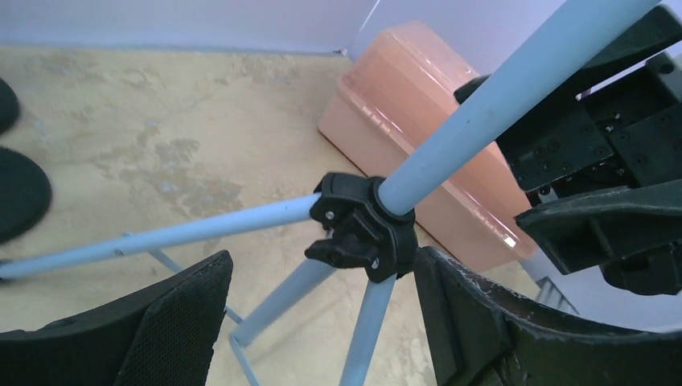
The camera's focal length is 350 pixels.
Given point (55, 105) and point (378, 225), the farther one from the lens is point (55, 105).
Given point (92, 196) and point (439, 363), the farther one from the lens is point (92, 196).
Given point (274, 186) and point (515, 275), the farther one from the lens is point (515, 275).
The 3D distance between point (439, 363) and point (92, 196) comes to 38.5 cm.
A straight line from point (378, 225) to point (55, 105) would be 43.6 cm long.
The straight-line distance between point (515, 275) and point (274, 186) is 53.3 cm.
